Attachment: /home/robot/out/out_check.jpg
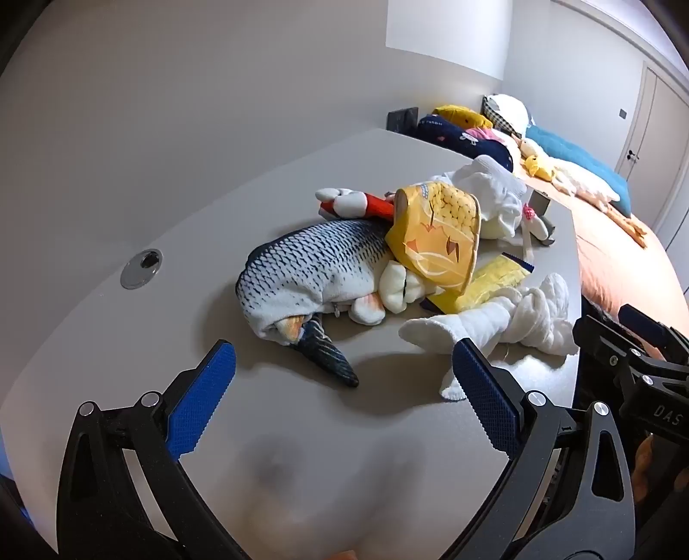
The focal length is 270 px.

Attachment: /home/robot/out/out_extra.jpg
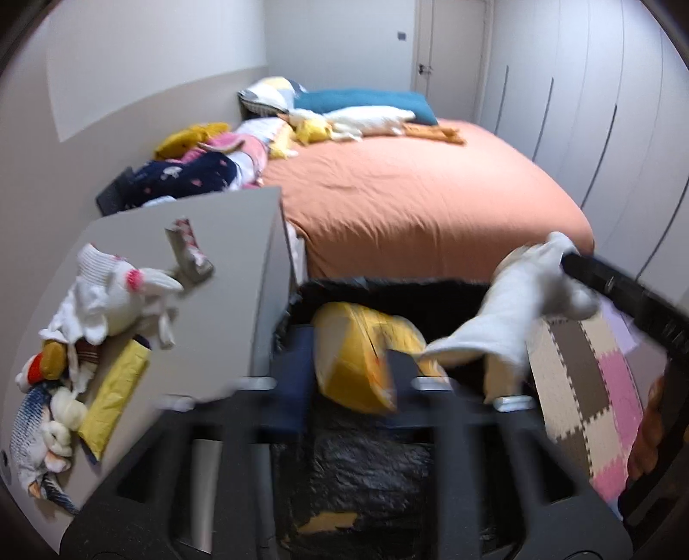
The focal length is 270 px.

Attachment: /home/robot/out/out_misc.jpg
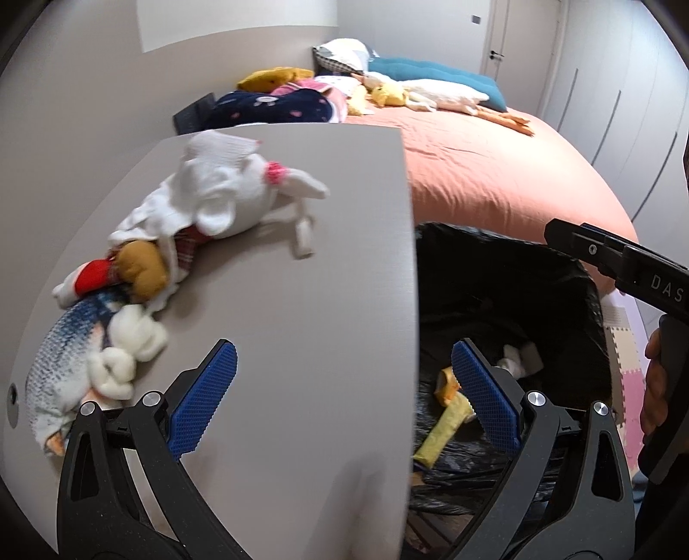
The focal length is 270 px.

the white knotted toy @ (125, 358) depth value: 5.1 inches
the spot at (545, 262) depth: 13.7 inches
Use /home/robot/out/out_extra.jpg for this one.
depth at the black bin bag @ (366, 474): 14.3 inches
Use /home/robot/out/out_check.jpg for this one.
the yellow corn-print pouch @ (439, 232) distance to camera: 8.4 inches
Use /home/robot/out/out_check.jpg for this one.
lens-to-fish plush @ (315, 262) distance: 7.3 inches
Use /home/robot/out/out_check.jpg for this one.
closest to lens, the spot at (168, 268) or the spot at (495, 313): The spot at (495, 313)
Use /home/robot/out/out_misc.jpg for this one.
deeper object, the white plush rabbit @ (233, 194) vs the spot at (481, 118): The spot at (481, 118)
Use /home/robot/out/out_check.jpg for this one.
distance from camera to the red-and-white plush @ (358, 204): 9.4 inches
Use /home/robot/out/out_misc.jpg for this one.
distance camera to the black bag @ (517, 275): 15.1 inches
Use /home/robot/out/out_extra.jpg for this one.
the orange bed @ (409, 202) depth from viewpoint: 37.0 inches
